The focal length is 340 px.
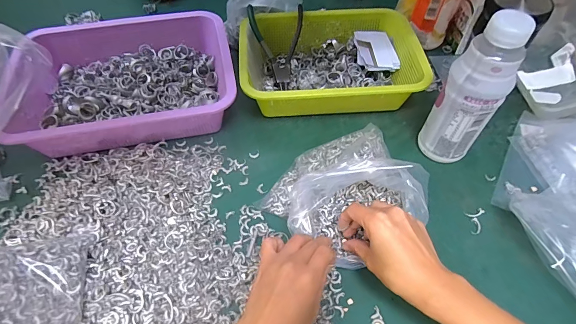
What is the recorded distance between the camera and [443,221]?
0.421 m

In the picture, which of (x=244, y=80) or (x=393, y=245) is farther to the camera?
(x=244, y=80)

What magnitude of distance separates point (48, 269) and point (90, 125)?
0.619 feet

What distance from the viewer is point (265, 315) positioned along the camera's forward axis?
0.965ft

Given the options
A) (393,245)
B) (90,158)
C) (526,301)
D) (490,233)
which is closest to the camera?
(393,245)

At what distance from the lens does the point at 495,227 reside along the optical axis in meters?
0.413

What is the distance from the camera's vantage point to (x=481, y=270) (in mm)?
391

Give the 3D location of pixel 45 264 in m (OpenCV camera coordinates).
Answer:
(-0.237, 0.100, 0.322)

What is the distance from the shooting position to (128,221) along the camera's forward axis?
0.408 m

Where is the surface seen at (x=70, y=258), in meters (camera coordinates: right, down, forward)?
(-0.222, 0.098, 0.338)

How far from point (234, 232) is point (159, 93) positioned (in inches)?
9.46

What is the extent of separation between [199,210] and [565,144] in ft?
1.627

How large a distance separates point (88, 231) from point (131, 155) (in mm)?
121

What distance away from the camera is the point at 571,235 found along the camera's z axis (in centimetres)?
40.1

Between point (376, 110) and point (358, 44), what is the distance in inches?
4.51

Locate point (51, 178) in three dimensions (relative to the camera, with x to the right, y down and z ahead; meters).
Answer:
(-0.316, 0.022, 0.445)

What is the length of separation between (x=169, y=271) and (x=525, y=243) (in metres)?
0.405

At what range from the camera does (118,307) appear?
1.094 feet

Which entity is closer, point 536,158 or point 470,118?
point 470,118

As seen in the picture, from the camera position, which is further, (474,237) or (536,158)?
(536,158)

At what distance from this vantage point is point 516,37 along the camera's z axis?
0.341m

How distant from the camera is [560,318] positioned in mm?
354

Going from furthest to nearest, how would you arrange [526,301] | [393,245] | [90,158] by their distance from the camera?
1. [90,158]
2. [526,301]
3. [393,245]
